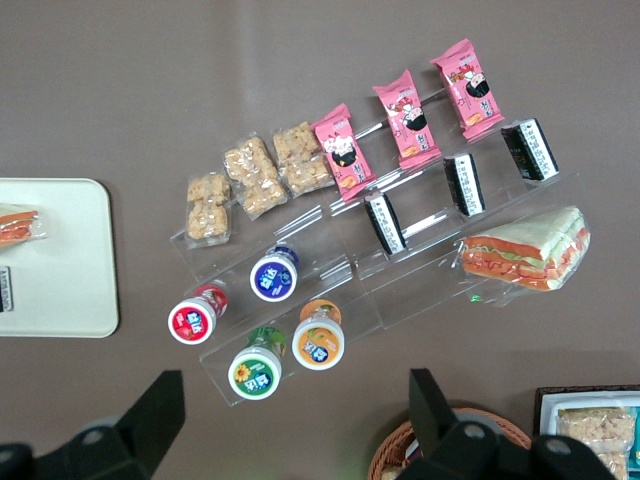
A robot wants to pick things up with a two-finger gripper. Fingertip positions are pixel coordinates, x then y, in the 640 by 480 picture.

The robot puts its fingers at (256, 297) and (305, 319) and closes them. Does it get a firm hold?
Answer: No

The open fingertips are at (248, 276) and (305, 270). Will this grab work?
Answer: Yes

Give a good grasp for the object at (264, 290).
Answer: [[251, 258], [302, 288]]

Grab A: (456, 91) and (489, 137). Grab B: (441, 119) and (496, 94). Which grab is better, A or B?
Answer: B

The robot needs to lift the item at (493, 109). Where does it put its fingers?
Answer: [[436, 108], [492, 86]]

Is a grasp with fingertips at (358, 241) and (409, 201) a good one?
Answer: Yes

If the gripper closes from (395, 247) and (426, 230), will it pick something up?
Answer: No

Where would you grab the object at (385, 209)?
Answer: [[368, 239], [403, 214]]

